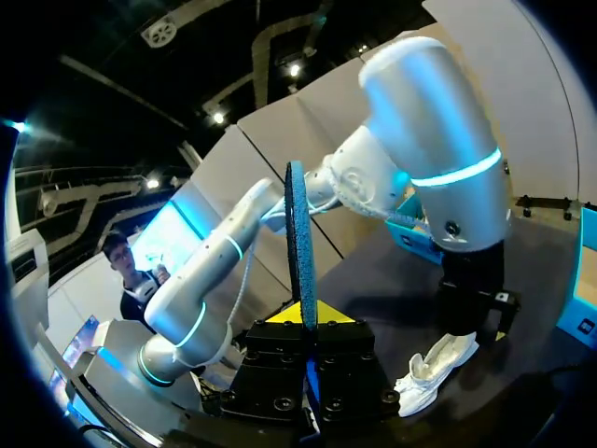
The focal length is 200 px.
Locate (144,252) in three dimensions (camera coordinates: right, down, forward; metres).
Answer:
(-1.751, 0.240, 1.496)

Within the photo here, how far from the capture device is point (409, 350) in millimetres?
433

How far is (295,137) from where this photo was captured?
5.414ft

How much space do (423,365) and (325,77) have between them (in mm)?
2204

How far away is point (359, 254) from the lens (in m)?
0.98

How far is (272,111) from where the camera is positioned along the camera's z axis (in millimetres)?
1533

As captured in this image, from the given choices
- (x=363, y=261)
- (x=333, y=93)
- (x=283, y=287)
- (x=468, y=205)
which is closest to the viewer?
(x=468, y=205)

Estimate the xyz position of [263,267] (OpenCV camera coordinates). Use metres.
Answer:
(-0.537, 0.425, 2.141)

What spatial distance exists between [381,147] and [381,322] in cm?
59.7

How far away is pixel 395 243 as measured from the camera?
83.3cm

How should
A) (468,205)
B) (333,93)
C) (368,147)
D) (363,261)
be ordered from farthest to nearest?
(333,93), (363,261), (368,147), (468,205)

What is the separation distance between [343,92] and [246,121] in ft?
3.28

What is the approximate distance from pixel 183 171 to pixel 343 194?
18.926ft

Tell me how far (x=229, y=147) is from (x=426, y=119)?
1.71m

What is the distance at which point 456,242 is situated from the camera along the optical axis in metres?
0.14

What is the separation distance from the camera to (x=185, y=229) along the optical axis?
64.98 inches

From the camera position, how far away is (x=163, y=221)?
154.9 centimetres

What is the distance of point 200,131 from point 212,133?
367 millimetres

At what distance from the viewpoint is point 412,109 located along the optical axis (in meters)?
0.11

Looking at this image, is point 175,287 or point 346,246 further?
point 346,246

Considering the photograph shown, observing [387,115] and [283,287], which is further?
[283,287]

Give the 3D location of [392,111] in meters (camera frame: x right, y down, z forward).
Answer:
(0.062, -0.090, 0.122)

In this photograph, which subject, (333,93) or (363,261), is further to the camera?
(333,93)
